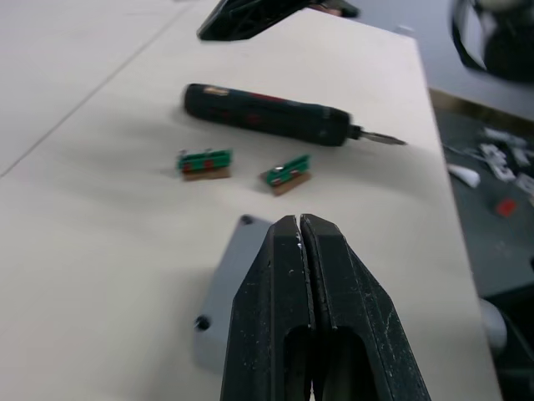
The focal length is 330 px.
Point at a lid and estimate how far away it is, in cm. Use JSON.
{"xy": [219, 287], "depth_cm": 16.4}
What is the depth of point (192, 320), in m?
0.202
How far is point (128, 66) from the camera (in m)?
0.375
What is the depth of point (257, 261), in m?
0.074
